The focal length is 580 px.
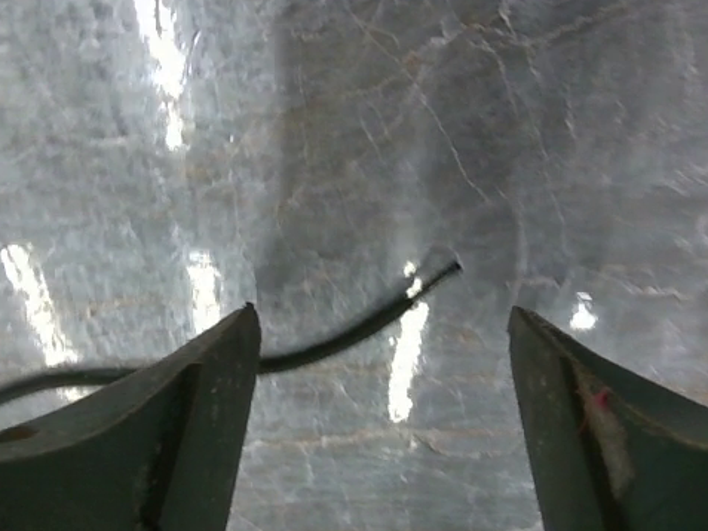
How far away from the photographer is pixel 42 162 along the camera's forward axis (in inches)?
5.27

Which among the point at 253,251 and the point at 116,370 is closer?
the point at 253,251

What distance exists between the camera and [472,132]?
0.398ft

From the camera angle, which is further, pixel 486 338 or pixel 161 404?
pixel 486 338

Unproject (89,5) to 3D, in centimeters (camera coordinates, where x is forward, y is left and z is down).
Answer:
(11.0, 5.0, -4.9)

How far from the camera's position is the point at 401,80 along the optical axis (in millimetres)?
115

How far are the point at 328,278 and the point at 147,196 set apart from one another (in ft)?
0.16

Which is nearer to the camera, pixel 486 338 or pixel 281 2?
pixel 281 2

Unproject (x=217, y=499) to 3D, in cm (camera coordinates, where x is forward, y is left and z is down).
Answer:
(11.5, 2.6, 4.5)

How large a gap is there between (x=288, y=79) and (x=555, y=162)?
60mm

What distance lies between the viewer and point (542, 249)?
14.0 cm

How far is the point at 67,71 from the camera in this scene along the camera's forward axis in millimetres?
119

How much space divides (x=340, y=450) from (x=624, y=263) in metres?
0.11

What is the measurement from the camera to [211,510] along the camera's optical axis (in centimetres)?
11.2

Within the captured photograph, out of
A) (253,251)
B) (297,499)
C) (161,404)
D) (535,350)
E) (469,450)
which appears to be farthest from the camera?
(297,499)

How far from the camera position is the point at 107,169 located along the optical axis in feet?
0.44

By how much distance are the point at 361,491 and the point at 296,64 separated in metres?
0.16

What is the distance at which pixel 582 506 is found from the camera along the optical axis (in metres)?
0.09

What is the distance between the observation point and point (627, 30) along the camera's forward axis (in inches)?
4.14

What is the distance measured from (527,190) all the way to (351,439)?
4.30 inches

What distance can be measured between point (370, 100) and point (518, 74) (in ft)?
0.10

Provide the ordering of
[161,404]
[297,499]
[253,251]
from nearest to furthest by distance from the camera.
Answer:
[161,404]
[253,251]
[297,499]

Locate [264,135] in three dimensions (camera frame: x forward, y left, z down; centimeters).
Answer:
(12.6, 1.9, -2.8)
